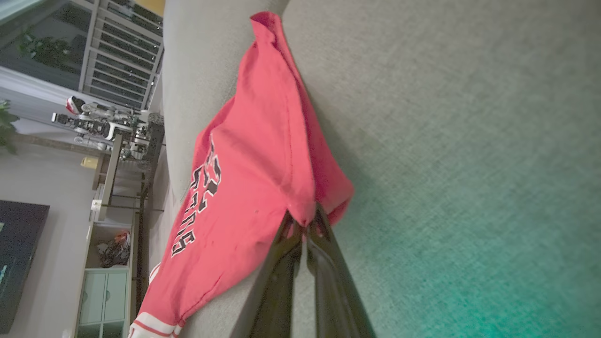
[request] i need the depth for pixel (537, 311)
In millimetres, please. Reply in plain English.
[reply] It's about 75 mm away.
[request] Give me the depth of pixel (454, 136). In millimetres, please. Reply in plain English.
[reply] The depth is 103 mm.
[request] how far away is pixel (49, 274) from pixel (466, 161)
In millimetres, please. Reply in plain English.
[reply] 2995 mm or so.
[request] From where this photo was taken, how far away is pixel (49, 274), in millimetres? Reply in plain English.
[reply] The depth is 1881 mm.
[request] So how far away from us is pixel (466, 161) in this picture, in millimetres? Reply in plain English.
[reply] About 98 mm from the camera.
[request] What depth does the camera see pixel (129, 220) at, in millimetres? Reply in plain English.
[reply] Roughly 2298 mm from the viewpoint.
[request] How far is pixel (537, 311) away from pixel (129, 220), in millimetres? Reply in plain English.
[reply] I'd say 2894 mm.
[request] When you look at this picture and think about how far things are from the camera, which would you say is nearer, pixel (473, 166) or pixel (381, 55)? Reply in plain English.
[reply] Pretty sure it's pixel (473, 166).
